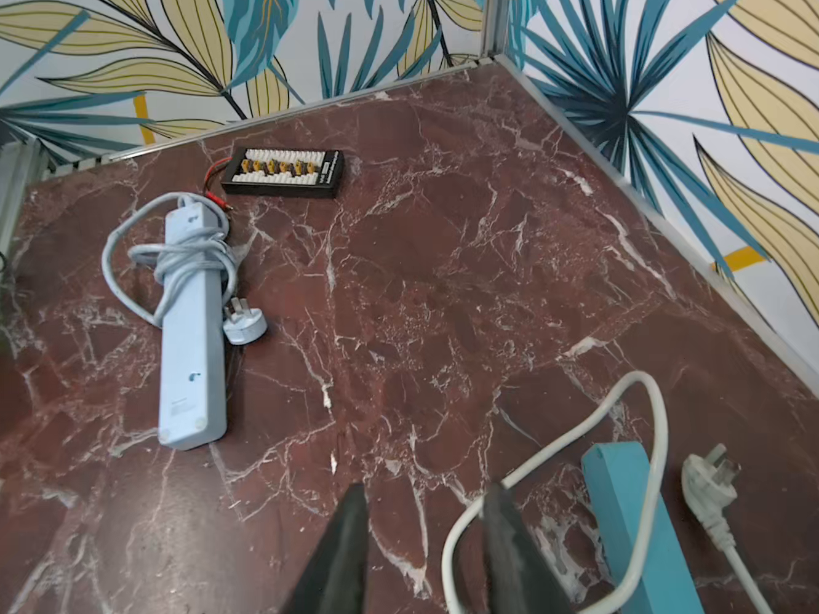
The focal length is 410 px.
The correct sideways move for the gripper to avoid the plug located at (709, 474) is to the left.
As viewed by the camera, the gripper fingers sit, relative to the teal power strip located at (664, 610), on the left.
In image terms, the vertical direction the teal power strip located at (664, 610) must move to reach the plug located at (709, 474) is up.
